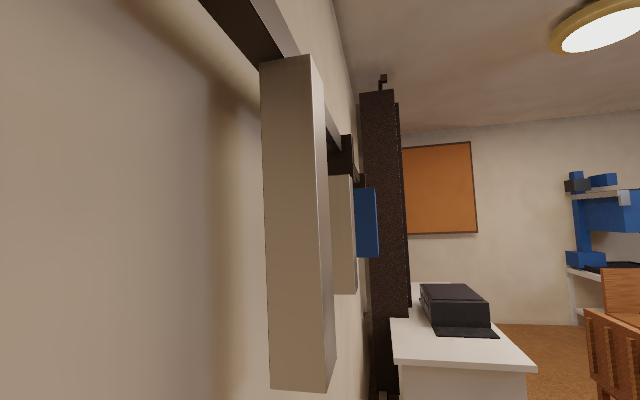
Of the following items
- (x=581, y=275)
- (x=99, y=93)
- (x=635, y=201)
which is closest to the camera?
(x=99, y=93)

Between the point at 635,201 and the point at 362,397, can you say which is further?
the point at 635,201

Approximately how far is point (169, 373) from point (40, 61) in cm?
24.0

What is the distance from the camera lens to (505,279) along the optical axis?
374.3cm

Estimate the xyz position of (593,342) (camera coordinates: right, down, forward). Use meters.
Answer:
(1.589, 0.828, 1.620)

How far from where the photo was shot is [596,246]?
11.644 ft

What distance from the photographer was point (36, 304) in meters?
0.148

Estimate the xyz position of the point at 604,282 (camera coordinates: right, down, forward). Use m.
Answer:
(2.728, 0.791, 2.673)

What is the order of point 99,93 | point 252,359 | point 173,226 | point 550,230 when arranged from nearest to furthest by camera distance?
point 99,93, point 173,226, point 252,359, point 550,230

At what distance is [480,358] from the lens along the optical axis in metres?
1.450

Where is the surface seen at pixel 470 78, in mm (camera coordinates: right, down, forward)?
(1344, -1085, 2489)

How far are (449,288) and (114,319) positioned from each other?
233.7 cm

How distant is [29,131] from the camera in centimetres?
15.0

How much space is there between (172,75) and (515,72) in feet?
9.843

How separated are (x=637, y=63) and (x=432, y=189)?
7.069 ft

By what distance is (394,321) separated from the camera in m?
2.006

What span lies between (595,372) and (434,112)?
2.648 metres

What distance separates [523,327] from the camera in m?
3.569

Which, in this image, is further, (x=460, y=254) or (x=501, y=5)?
(x=460, y=254)

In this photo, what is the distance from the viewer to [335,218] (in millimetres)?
635

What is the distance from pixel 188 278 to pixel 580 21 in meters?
2.402

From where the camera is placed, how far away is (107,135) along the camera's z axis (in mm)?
194

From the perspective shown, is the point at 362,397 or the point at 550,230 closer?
the point at 362,397
